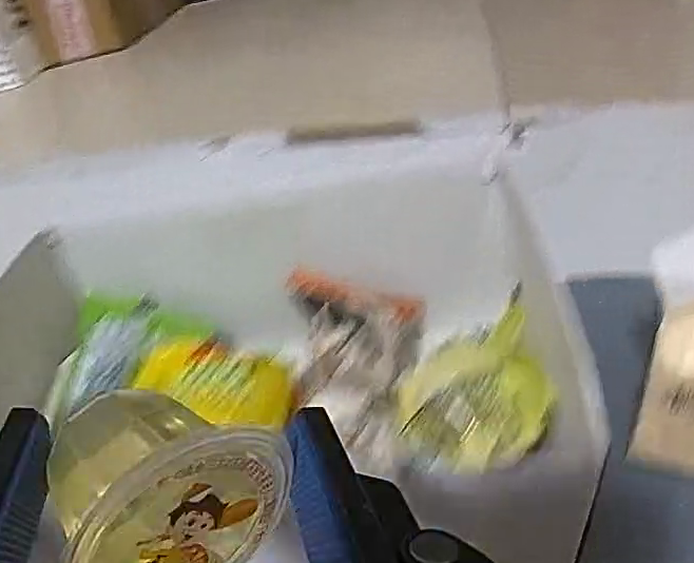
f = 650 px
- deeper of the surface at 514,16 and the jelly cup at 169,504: surface at 514,16
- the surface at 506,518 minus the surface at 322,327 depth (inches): -6
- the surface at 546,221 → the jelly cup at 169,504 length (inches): 14
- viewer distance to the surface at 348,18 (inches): 24
